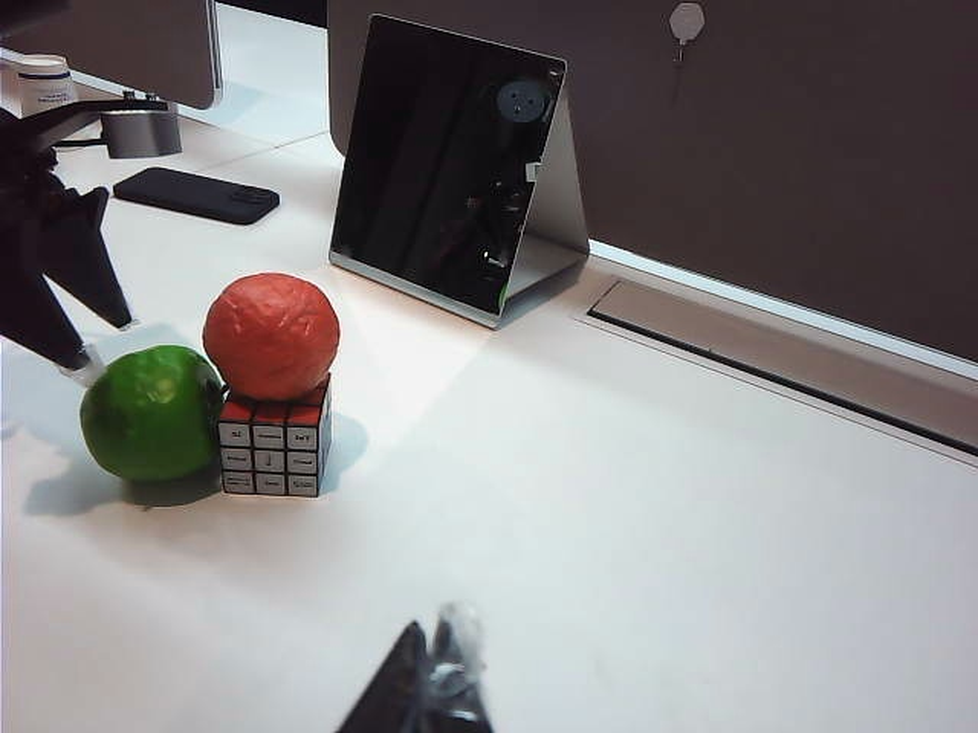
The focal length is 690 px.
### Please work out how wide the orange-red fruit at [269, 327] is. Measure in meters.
About 0.075 meters, judging by the image.

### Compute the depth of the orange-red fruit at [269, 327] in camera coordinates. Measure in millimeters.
382 millimeters from the camera.

